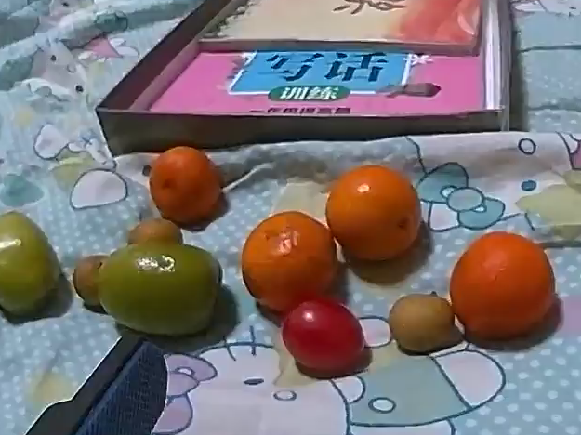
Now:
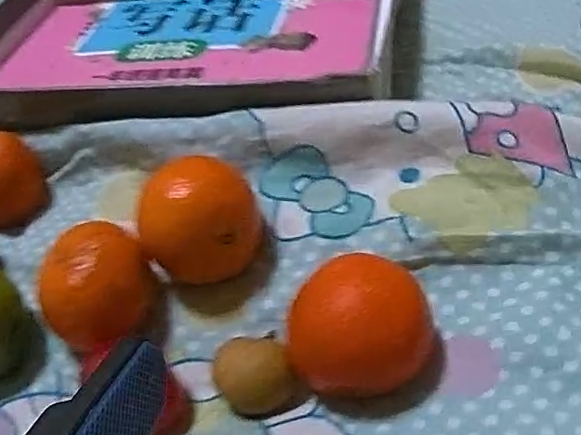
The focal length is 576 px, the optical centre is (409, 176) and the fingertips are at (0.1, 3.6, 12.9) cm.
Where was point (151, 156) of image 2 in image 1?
[325, 170]
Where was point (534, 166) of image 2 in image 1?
out of view
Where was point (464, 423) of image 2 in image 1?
[579, 350]
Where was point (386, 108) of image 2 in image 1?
[511, 136]
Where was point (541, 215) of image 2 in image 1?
out of view
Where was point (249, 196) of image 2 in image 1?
[415, 196]
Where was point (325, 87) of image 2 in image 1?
[465, 120]
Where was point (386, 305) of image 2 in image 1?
[522, 270]
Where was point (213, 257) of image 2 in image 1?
[391, 237]
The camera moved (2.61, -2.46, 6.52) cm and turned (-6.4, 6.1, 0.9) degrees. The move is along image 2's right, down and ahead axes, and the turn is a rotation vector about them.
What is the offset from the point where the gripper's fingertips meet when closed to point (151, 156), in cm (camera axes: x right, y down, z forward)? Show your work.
Same point in image 1: (325, 170)
Lens distortion: too large to triangulate
Depth by eye: about 19.4 cm
Right of the camera: about -9.4 cm
Down from the camera: about -0.7 cm
Offset = (right, down, depth) - fingertips = (-9.4, -0.7, 19.4) - (0.1, 3.6, 12.9) = (-9.5, -4.3, 6.5) cm
Would closing now pinch that exact spot? no
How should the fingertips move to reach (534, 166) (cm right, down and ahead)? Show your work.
Same point in image 1: out of view, so can't triangulate
Depth by eye: about 18.5 cm
Right of the camera = (x - centre x) * depth / focal length = (534 - 409) * 18.5 / 576 = 4.0 cm
Down from the camera = (y - centre y) * depth / focal length = (166 - 176) * 18.5 / 576 = -0.3 cm
Offset = (right, down, depth) - fingertips = (4.0, -0.3, 18.5) - (0.1, 3.6, 12.9) = (3.9, -3.9, 5.6) cm
Would closing now pinch that exact spot? no
